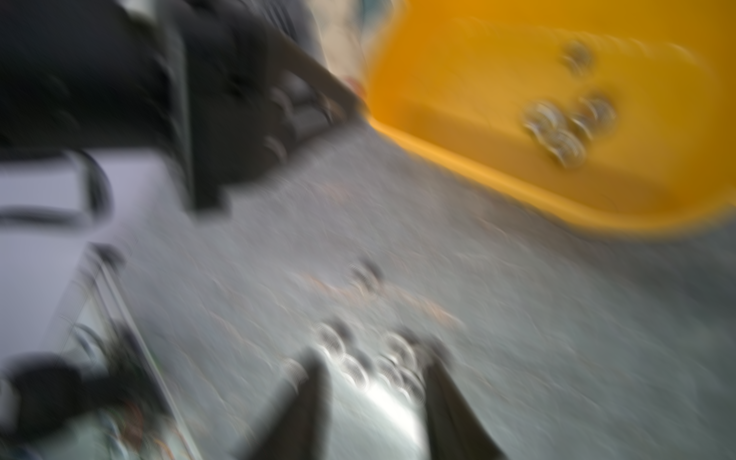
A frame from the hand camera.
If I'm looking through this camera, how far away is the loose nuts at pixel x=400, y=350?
232 mm
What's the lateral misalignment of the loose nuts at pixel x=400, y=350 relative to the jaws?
right 27 mm
